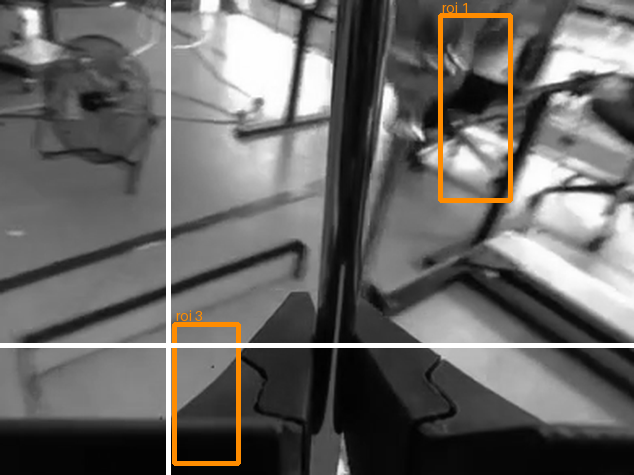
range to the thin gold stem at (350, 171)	7cm.
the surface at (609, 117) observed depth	255cm.
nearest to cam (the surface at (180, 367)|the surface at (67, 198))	The surface at (180, 367).
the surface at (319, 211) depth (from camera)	240cm.
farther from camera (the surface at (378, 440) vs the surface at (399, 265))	The surface at (399, 265).
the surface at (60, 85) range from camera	222cm.
